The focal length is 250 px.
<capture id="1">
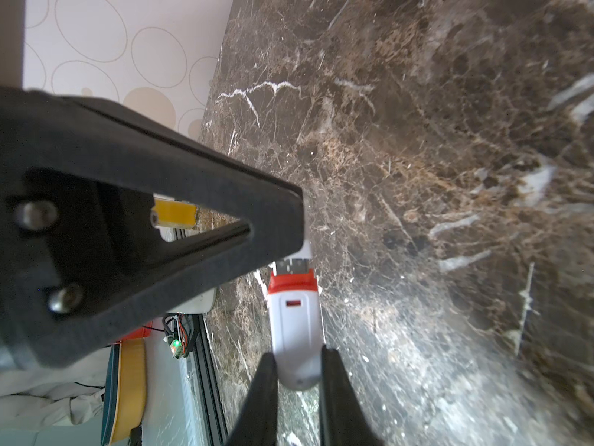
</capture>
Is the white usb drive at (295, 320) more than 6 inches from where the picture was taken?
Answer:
No
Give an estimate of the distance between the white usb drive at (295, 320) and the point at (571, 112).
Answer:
5.1 inches
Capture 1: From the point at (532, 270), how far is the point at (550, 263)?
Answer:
0.2 inches
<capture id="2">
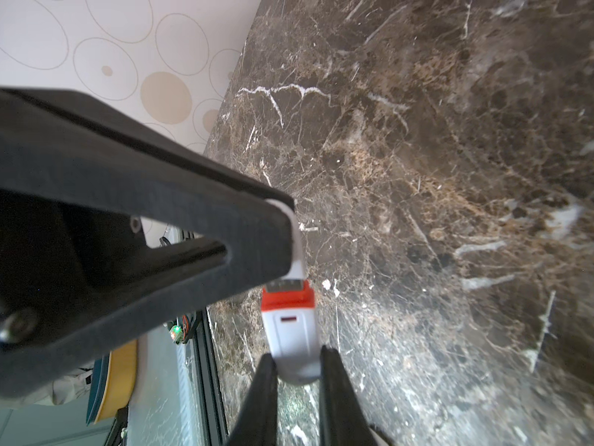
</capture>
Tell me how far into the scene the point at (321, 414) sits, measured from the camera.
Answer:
3.0 inches
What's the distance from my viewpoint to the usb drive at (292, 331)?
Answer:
3.5 inches
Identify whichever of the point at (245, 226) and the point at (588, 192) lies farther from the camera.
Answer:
The point at (588, 192)
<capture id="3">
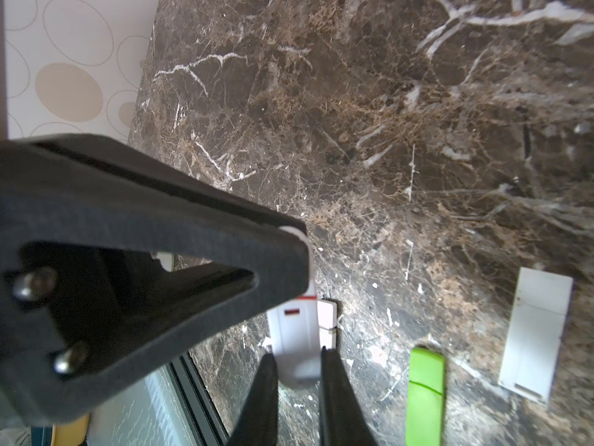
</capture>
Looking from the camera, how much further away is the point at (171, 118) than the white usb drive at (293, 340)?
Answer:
12.8 inches
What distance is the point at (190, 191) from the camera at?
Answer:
2.8 inches
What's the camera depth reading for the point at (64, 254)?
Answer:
2.4 inches
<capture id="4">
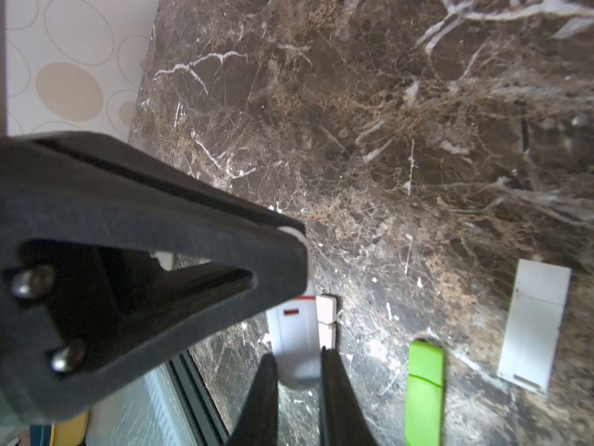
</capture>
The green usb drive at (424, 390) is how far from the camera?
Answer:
5.6 inches
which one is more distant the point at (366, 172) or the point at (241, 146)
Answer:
The point at (241, 146)
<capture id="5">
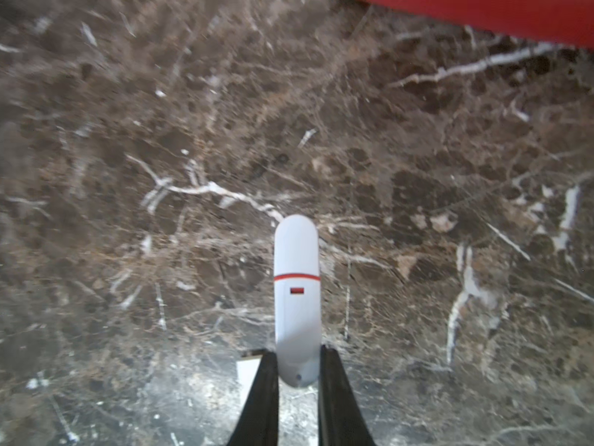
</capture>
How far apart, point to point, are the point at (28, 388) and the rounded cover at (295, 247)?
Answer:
11.1 inches
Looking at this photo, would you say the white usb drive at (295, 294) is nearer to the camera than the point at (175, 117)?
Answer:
Yes
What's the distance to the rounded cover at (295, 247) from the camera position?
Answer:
3.7 inches
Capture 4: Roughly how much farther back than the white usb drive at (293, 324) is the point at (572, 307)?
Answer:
0.9 inches
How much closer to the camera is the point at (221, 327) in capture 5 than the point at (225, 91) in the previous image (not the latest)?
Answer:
5.0 inches
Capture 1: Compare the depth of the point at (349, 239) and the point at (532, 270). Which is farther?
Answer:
The point at (349, 239)
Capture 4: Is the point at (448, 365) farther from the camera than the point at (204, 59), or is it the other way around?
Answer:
The point at (204, 59)
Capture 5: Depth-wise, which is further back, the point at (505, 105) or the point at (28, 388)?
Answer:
The point at (28, 388)
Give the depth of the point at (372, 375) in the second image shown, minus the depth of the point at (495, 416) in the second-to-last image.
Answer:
1.5 inches
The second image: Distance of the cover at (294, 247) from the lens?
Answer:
2.5 inches
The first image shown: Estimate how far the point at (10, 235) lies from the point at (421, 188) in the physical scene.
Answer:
6.2 inches
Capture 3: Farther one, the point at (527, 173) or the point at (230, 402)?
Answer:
The point at (230, 402)
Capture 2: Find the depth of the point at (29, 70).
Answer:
18.3 inches
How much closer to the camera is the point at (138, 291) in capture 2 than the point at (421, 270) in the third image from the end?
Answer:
3.6 inches
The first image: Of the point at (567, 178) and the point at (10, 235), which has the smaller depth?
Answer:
The point at (10, 235)
